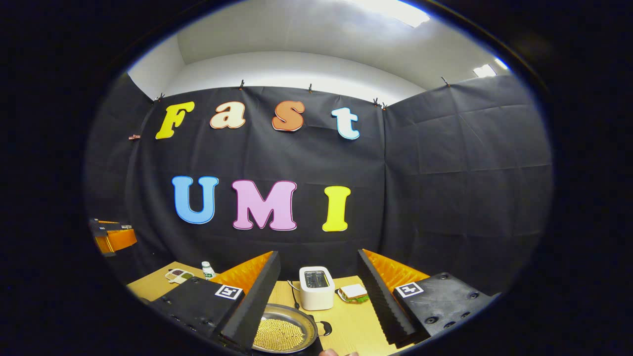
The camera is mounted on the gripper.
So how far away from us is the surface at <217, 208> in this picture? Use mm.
Estimated at 781 millimeters.
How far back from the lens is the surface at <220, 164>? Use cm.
That's 81.1 centimeters.
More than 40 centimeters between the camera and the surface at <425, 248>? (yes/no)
Yes.
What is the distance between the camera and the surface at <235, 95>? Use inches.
34.2 inches from the camera.
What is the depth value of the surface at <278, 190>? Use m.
I'd estimate 0.883 meters.
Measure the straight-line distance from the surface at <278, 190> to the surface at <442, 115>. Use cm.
I'd say 119.7 centimeters.
